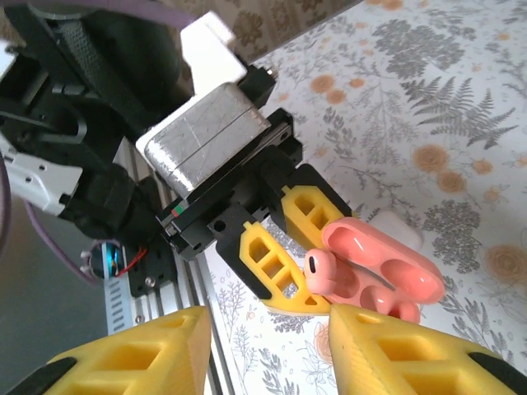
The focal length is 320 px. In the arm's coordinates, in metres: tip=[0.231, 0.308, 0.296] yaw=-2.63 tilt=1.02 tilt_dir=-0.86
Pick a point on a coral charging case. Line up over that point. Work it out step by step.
Coral charging case: at (354, 240)
Spot straight below the gripper: (355, 369)
Error right in the image ≈ 0.025 m
Error up in the image ≈ 0.043 m
Image right, in the arm's axes = (cos(yaw), sin(yaw)) = (cos(-2.63), sin(-2.63)) = (-0.872, -0.490)
Image up, in the arm's axes = (-sin(yaw), cos(yaw)) = (0.490, -0.872)
Move = error right × image right + error up × image up = 0.025 × (-0.872, -0.490) + 0.043 × (0.490, -0.872) = (-0.001, -0.050) m
Goal = tip + move = (0.231, 0.308) + (-0.001, -0.050) = (0.230, 0.258) m
Length of the move = √((-0.001)² + (-0.050)²) = 0.050 m
Lined up already (within 0.02 m)? 0.050 ≥ 0.02, so no
